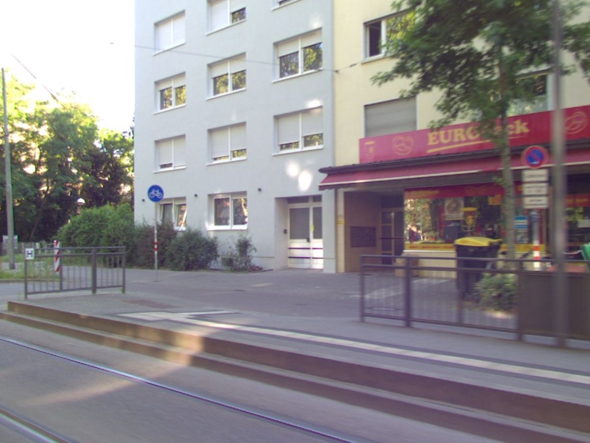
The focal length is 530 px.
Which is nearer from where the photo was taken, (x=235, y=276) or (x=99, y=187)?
(x=235, y=276)

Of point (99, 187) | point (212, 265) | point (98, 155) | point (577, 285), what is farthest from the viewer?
point (99, 187)

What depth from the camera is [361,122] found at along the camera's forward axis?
18602 mm

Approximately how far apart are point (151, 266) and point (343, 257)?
30.1ft

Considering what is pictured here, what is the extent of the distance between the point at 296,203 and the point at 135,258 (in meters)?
8.19

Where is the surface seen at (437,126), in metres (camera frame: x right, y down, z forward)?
(4.41, -2.89, 16.90)

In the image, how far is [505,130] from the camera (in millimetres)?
11370

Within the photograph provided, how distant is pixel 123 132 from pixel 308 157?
33.9m

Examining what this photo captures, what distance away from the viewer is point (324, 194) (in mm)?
19341

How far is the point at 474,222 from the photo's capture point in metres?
16.5

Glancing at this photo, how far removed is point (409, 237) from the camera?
20224 mm

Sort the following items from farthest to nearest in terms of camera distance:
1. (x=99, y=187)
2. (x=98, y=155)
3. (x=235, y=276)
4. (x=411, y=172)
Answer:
(x=99, y=187) → (x=98, y=155) → (x=235, y=276) → (x=411, y=172)

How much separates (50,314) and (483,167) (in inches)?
449

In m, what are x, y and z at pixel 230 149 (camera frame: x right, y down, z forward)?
(-2.78, -3.01, 22.82)

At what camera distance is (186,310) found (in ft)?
31.0

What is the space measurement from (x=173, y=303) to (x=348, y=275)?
893cm

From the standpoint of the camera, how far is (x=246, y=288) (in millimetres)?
15441

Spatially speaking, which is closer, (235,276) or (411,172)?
(411,172)

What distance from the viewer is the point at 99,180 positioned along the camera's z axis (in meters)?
51.6

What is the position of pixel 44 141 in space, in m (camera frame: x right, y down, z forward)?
(-22.10, -6.80, 46.16)

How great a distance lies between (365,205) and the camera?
66.1 feet

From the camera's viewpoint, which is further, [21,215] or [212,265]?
[21,215]

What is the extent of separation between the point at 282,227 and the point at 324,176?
305 cm
